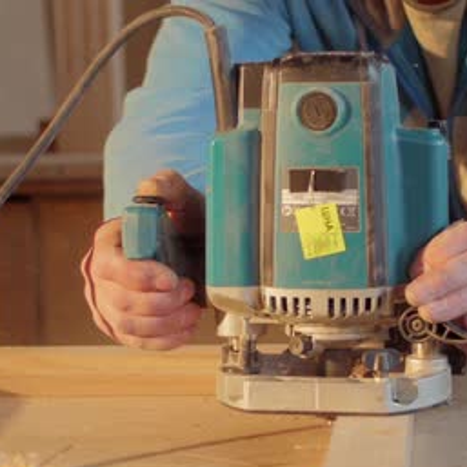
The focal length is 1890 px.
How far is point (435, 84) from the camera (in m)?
1.917
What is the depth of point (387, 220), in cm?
142.7
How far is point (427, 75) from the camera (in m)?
1.908
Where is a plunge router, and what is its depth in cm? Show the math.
Position in the image: (317, 238)
Endpoints: (302, 53), (335, 413)
Size in pixels = √((335 - 302)² + (413 - 53)²) = 362 px
True size ≈ 27.5 cm
Distance = focal length · true size / size in pixels = 1890 · 27.5 / 362 = 143.6 cm
